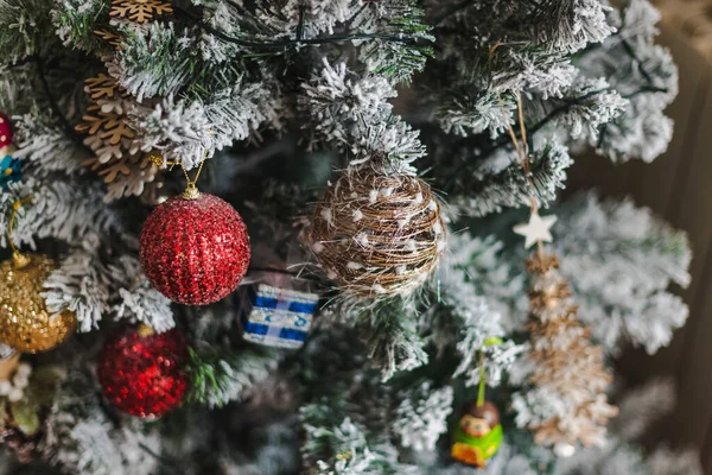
Is the camera closer to the yellow toy figure located at <478, 424> than to the braided straw ball ornament located at <377, 233>?
No.
If I'm looking through this camera, how far away is the small red glitter ball located at <195, 249>? Report lengths in inches. Round it. Tell me briefly.
It's roughly 18 in from the lens.
Along the viewing direction, how far away is the ornament string located at <525, 160>? Report lengths in inches. Round it. Tell me briefly.
Its depth is about 20 in.
